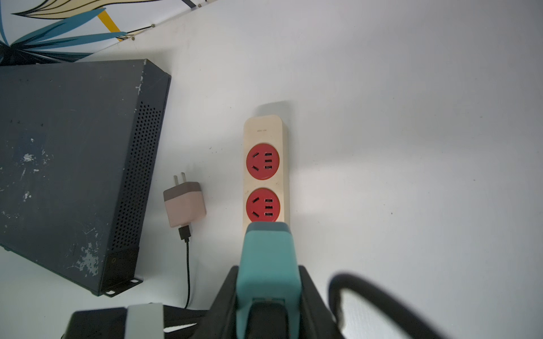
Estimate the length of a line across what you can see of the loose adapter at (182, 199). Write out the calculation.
True size ≈ 4.6 cm
Opposite edges: (164, 203), (202, 195)
Size in the image = √((202 − 164)² + (203 − 195)²) = 39 px
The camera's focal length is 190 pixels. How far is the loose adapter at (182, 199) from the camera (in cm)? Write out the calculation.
Distance from the camera = focal length × true size ÷ size in the image = 190 × 4.6 ÷ 39 = 22.4 cm
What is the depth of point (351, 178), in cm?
20.5
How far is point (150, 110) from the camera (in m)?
0.268
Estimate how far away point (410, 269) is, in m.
0.180
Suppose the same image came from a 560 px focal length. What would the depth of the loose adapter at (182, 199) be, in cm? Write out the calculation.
Distance from the camera = focal length × true size ÷ size in the image = 560 × 4.6 ÷ 39 = 66.1 cm
